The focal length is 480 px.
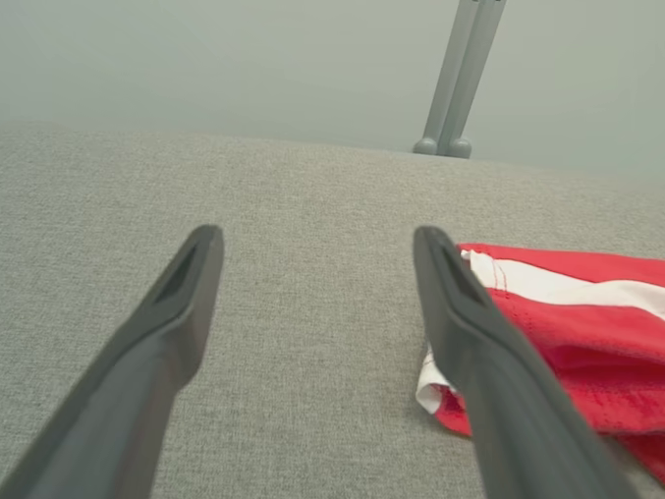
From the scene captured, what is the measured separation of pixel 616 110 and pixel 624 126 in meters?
0.038

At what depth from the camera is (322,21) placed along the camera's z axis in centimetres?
64.4

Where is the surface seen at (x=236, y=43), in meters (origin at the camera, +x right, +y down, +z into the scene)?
(-0.135, -0.291, 0.648)

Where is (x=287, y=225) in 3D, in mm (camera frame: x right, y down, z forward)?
(-30, -17, 320)

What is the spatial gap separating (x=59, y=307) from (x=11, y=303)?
0.083ft

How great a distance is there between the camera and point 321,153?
0.426 metres

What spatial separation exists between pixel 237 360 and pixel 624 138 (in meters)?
0.838

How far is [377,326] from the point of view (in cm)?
26.2

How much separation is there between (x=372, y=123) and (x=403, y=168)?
35.5cm

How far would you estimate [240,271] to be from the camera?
0.911ft

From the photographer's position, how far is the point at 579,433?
0.067m

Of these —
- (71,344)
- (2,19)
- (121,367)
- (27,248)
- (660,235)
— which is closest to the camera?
(121,367)

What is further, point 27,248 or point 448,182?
point 448,182

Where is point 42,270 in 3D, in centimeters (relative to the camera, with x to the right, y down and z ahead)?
(-16.0, 1.2, 25.6)

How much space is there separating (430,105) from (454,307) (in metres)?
0.712

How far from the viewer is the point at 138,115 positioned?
0.693 meters

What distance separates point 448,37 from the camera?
26.80 inches

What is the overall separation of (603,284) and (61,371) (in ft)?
0.849

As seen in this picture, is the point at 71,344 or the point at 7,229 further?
the point at 7,229

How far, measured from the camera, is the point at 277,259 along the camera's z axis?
0.291 meters

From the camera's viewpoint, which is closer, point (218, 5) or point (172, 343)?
point (172, 343)

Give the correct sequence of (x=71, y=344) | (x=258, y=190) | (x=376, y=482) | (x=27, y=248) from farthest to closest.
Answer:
(x=258, y=190) > (x=27, y=248) > (x=71, y=344) > (x=376, y=482)

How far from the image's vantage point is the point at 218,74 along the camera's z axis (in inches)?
26.45
